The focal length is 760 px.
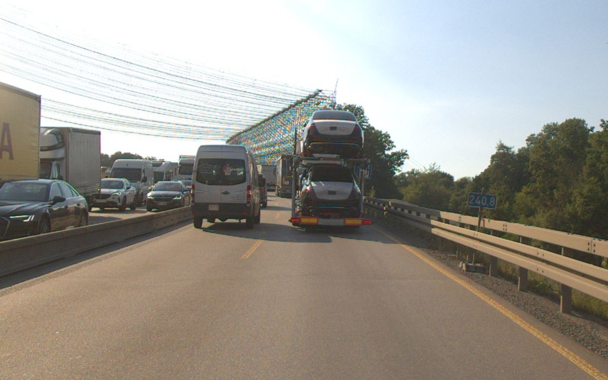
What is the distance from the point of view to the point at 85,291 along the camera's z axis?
1077 centimetres

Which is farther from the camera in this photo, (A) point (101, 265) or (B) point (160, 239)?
(B) point (160, 239)

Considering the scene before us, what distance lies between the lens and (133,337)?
298 inches

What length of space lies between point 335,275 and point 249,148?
1391 cm

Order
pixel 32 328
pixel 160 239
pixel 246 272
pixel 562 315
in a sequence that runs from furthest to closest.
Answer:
pixel 160 239 → pixel 246 272 → pixel 562 315 → pixel 32 328

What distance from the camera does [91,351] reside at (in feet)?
22.7

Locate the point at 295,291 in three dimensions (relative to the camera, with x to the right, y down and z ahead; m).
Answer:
(-0.11, 1.37, 10.85)

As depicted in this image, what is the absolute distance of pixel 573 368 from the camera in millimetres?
6270

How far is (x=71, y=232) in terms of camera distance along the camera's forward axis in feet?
50.0

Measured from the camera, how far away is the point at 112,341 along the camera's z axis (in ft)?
24.1

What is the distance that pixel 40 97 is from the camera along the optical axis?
2469 centimetres

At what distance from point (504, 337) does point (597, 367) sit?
1.27m

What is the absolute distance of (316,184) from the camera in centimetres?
2322

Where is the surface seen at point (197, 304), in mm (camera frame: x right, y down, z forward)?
(-1312, 1358, 9520)

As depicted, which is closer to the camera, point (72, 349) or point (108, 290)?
point (72, 349)

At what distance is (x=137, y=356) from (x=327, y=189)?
16.5 m

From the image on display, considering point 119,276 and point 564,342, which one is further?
point 119,276

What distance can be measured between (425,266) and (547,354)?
7.35 meters

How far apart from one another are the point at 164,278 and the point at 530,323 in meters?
6.03

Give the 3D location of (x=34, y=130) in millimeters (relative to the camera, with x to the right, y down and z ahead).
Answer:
(-8422, -1790, 24243)

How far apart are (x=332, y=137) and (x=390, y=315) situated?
46.3ft

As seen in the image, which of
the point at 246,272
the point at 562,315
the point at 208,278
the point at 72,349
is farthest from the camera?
the point at 246,272

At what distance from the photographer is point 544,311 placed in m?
9.16
